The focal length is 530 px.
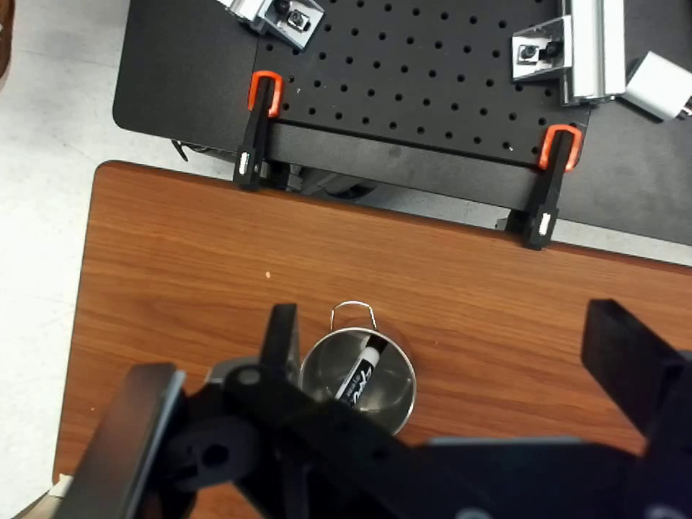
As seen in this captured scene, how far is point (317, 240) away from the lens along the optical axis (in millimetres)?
493

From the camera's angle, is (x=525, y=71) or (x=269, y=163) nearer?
(x=525, y=71)

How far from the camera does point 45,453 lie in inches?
55.94

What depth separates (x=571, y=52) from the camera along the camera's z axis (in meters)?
0.436

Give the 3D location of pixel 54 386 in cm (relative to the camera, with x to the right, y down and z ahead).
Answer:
(-76.8, 33.4, 140.3)

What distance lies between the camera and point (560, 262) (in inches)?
18.19

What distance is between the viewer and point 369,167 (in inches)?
19.53

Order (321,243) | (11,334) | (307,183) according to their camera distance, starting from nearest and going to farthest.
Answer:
(321,243), (307,183), (11,334)

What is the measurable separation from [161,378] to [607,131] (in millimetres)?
462

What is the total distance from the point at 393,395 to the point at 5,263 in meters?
1.317

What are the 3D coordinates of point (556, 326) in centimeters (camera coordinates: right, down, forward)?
(18.7, 6.0, 46.8)

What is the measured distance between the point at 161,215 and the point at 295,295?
0.498 feet

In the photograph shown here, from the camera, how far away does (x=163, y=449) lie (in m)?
0.096

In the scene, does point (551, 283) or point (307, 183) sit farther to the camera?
point (307, 183)

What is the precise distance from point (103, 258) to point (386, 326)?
288 millimetres

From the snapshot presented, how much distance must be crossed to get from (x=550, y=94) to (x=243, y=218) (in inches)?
11.78

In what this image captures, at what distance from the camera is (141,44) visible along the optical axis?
1.682ft

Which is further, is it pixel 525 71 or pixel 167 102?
pixel 167 102

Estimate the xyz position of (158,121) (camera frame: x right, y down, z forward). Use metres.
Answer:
(-0.183, -0.135, 0.519)

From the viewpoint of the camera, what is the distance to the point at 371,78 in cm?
47.9

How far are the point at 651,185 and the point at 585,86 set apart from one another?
4.27 inches

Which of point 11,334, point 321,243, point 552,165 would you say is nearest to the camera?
point 552,165

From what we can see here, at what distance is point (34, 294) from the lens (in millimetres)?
1393
